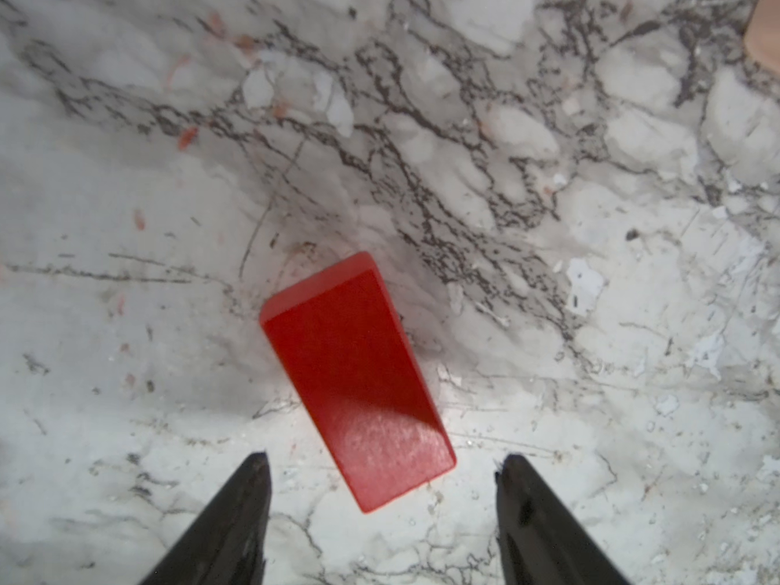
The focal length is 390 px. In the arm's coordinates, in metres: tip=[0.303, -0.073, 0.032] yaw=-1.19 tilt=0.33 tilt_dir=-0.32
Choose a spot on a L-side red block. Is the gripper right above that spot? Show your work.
L-side red block: pixel (353, 376)
Spot straight below the gripper: (376, 449)
Offset right in the image ≈ -0.005 m
Offset up in the image ≈ 0.020 m
Image right, in the arm's axes = (cos(yaw), sin(yaw)) = (cos(-1.19), sin(-1.19)) = (0.372, -0.928)
Image up, in the arm's axes = (-sin(yaw), cos(yaw)) = (0.928, 0.372)
Move = offset right × image right + offset up × image up = -0.005 × (0.372, -0.928) + 0.020 × (0.928, 0.372) = (0.017, 0.012) m
New position = tip + move = (0.303, -0.073) + (0.017, 0.012) = (0.320, -0.061) m
Distance to move = √(0.017² + 0.012²) = 0.021 m
Lined up (within 0.02 m)? 0.021 ≥ 0.02, so no
